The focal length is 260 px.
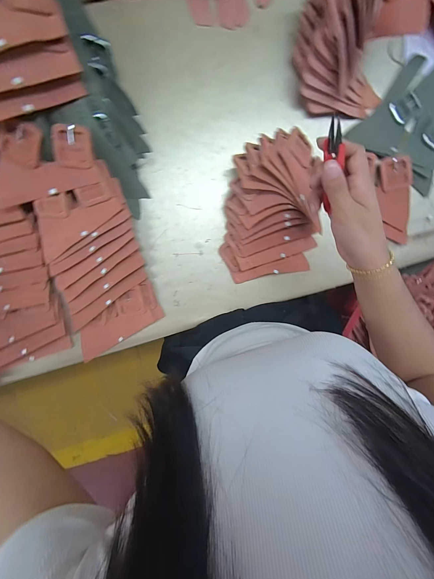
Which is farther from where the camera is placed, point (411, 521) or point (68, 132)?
point (68, 132)

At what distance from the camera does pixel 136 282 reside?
443 mm

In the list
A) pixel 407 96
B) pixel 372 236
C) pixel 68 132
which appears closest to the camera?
pixel 372 236

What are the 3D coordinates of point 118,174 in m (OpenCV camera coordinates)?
(-0.150, -0.177, 0.405)

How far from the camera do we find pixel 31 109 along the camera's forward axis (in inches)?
12.89

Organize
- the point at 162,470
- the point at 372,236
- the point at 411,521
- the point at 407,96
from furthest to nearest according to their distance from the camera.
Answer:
1. the point at 407,96
2. the point at 372,236
3. the point at 162,470
4. the point at 411,521

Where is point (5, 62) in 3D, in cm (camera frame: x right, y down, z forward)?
(-23.4, -25.2, 29.6)

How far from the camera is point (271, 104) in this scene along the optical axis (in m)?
0.42

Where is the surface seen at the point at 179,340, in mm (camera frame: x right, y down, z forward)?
(-68, 94, 486)

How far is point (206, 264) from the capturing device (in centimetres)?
45.7

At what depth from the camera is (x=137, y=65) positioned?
399 millimetres

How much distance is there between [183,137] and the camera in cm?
42.6

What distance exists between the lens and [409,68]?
40.7cm

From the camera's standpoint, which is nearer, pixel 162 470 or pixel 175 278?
pixel 162 470

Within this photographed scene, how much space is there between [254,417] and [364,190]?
24.5cm

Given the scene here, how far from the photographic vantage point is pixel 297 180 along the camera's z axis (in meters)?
0.37

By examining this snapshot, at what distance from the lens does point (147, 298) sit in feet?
1.48

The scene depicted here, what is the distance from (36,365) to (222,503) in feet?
1.48

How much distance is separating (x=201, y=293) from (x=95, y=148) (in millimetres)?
268

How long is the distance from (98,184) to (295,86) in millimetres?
345

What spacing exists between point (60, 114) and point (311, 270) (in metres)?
0.44

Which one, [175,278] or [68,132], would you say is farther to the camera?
[175,278]

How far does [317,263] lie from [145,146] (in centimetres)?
34.7
